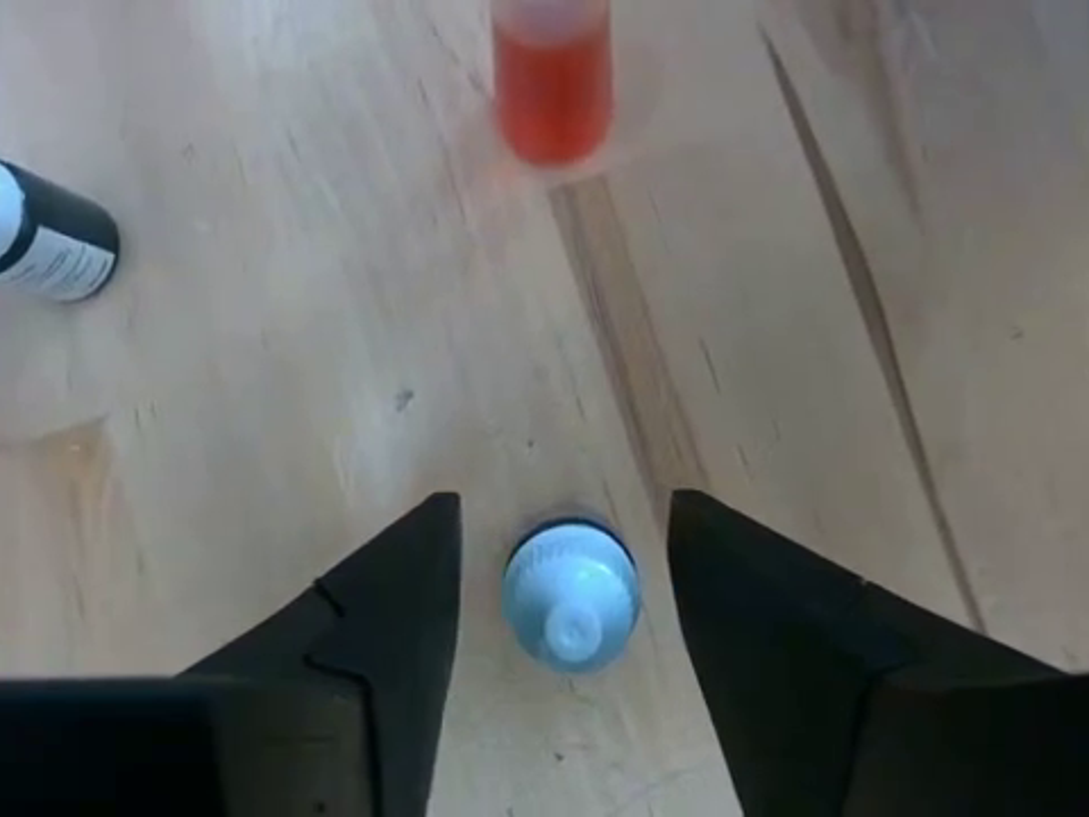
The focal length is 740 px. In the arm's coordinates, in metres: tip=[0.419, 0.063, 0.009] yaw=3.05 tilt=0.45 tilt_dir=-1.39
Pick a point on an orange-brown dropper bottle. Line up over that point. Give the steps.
Orange-brown dropper bottle: pixel (538, 89)
Spot straight below the gripper: (584, 530)
Offset right in the image ≈ -0.007 m
Offset up in the image ≈ 0.064 m
Image right, in the arm's axes = (cos(yaw), sin(yaw)) = (cos(3.05), sin(3.05)) = (-0.996, 0.091)
Image up, in the arm's axes = (-sin(yaw), cos(yaw)) = (-0.091, -0.996)
Move = offset right × image right + offset up × image up = -0.007 × (-0.996, 0.091) + 0.064 × (-0.091, -0.996) = (0.001, -0.064) m
Goal = tip + move = (0.419, 0.063) + (0.001, -0.064) = (0.420, -0.001) m
Distance to move = √(0.001² + (-0.064)²) = 0.064 m
Lined up already (within 0.02 m)? 0.064 ≥ 0.02, so no
